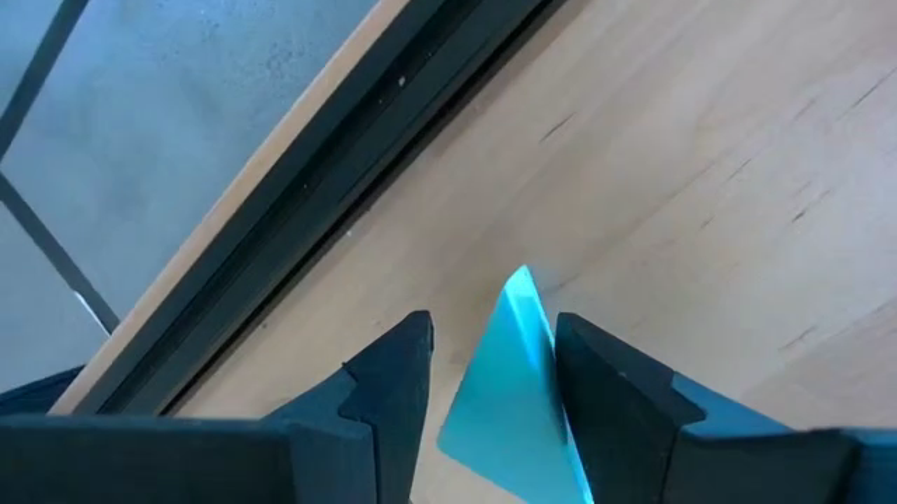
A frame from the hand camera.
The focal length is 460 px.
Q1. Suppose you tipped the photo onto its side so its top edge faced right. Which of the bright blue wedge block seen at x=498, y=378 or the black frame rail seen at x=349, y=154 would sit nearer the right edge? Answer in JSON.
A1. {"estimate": "the black frame rail"}

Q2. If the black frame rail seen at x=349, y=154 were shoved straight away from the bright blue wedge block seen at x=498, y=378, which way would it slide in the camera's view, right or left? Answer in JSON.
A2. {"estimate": "left"}

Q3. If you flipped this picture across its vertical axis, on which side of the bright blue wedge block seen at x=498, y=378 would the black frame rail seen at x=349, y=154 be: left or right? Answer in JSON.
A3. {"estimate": "right"}

